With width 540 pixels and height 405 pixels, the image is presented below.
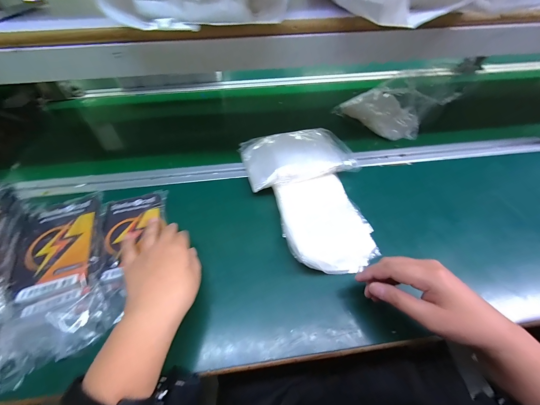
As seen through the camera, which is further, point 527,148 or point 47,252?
point 527,148

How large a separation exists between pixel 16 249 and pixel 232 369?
306 mm

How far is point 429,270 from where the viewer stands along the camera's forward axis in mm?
230

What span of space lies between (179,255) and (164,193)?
6.34 inches

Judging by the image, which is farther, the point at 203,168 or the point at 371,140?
the point at 371,140

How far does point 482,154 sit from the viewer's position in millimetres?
487

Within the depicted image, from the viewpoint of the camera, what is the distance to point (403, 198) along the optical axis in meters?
0.410

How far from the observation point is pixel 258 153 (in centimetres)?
43.6

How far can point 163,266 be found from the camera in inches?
9.95

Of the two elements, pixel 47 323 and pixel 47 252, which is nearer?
pixel 47 323

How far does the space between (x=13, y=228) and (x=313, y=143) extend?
452 millimetres

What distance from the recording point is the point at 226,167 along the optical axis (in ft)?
1.509

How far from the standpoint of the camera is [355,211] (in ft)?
1.242

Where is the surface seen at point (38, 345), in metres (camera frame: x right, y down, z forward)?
(-0.258, 0.158, 0.255)

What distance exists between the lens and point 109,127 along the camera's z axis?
833 millimetres

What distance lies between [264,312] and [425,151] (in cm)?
47.4

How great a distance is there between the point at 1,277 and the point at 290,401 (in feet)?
1.315

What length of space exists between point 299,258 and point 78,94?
75.6 cm

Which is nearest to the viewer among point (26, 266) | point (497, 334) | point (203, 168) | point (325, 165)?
point (497, 334)

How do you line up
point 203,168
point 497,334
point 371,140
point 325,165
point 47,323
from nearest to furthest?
1. point 497,334
2. point 47,323
3. point 325,165
4. point 203,168
5. point 371,140

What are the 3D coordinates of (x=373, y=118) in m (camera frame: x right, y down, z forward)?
(0.229, -0.186, 0.506)

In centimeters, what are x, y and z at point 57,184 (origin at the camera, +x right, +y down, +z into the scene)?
(-40.2, -3.4, 43.3)

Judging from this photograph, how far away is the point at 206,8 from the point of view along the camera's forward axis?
25.9 cm
